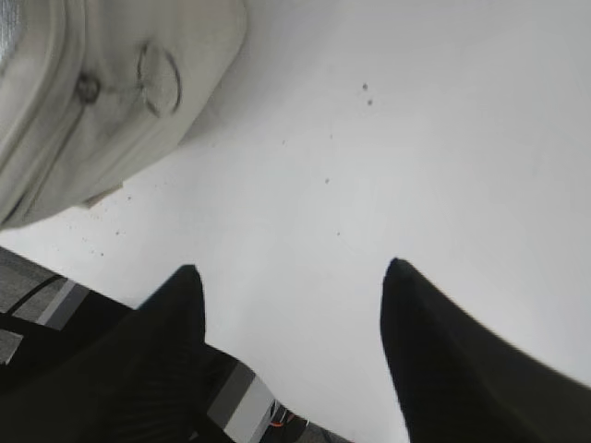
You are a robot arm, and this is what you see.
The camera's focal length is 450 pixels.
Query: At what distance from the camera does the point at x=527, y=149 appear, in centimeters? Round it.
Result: Roughly 23 centimeters from the viewpoint.
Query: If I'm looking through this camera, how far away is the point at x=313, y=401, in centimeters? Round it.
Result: It's 32 centimeters away.
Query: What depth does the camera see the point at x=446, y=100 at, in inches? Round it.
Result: About 9 inches.
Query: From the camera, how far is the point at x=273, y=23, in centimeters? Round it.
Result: 24 centimeters.
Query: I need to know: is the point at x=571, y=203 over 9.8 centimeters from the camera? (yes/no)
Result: yes
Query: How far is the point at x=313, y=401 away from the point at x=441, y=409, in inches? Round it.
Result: My estimate is 10 inches.
